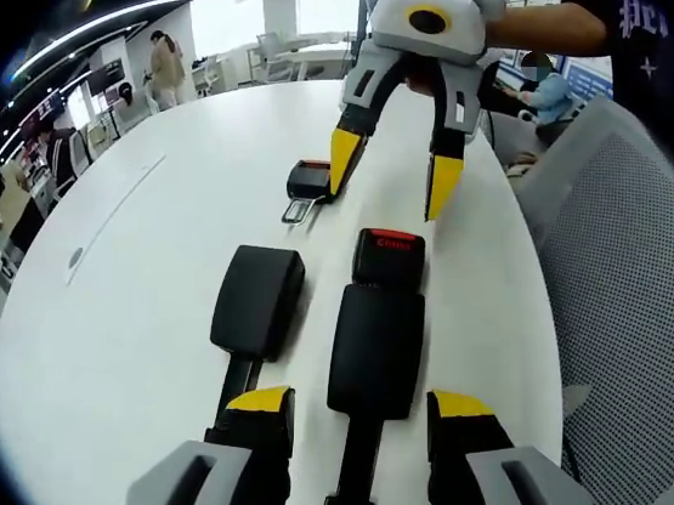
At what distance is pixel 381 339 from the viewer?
13.3cm

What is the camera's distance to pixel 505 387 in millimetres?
129

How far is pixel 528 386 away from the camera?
0.410 feet

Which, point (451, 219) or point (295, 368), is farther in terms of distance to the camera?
point (451, 219)

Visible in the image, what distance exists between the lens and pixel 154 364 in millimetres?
154

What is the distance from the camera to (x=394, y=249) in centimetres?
17.3

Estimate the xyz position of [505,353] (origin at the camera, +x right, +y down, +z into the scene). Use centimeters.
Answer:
(12.0, 7.2, 14.4)

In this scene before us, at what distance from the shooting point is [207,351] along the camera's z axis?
16.2cm

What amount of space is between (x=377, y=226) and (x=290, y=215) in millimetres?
79

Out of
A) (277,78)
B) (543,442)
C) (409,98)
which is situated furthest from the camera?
(277,78)

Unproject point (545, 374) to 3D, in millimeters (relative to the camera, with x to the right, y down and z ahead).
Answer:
(153, 89, 127)

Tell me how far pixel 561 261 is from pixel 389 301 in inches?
7.41

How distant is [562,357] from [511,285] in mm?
87

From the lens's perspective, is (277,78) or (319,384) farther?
(277,78)

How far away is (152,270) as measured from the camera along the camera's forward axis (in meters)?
0.215

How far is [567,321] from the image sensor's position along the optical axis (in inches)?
6.08

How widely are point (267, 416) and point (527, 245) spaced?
0.841 ft

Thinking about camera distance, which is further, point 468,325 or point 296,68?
point 296,68

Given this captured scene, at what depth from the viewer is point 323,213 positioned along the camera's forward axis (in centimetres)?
24.1

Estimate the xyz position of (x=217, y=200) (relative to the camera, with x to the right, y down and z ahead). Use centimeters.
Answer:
(-13.8, -6.0, 27.1)

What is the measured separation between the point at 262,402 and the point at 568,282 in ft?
0.840

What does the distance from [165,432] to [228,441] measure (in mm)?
129

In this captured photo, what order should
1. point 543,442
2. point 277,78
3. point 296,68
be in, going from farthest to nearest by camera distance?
point 277,78, point 296,68, point 543,442
